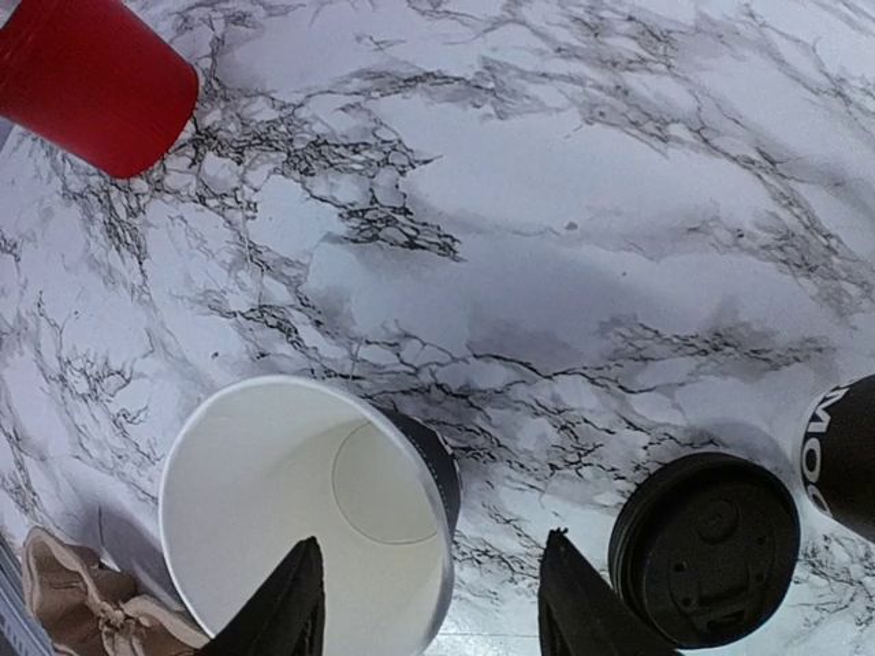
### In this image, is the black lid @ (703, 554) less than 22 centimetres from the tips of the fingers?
yes

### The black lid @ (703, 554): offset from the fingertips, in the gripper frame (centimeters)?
right by 11.0 / down by 6.2 / forward by 3.4

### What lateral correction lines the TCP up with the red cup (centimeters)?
left by 19.6

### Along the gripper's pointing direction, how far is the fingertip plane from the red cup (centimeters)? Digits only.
18.5

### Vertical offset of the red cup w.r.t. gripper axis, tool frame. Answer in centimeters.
up by 12.7

